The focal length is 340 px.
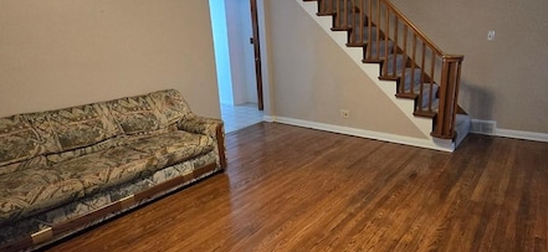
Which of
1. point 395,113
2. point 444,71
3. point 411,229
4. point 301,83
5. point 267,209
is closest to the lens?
point 411,229

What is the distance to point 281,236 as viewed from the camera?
2.27 metres

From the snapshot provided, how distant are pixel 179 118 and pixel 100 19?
1097 millimetres

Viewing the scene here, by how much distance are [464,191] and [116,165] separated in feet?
8.79

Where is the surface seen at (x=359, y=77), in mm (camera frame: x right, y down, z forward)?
(1073, -601, 4096)

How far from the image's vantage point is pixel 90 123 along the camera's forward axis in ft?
9.87

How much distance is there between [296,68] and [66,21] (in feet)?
8.65

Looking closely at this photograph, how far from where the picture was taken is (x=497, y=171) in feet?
9.67

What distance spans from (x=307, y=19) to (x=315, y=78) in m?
0.78

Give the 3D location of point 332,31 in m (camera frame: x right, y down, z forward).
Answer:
(0.75, -1.19, 4.18)

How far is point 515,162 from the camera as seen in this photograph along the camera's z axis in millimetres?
3132

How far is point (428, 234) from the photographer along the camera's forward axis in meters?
2.14

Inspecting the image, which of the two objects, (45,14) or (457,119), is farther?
(457,119)

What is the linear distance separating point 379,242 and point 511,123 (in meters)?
2.93

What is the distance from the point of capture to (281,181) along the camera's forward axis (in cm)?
309

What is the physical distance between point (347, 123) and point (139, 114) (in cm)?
244

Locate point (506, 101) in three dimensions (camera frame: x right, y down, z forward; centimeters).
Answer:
(283, -30, 381)

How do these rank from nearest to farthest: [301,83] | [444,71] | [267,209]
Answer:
[267,209], [444,71], [301,83]

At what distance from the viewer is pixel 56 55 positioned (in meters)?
2.98

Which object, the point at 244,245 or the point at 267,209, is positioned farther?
the point at 267,209

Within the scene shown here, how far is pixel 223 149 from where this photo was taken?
3318 millimetres

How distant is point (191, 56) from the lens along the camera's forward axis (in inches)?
154

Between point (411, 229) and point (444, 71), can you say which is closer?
point (411, 229)
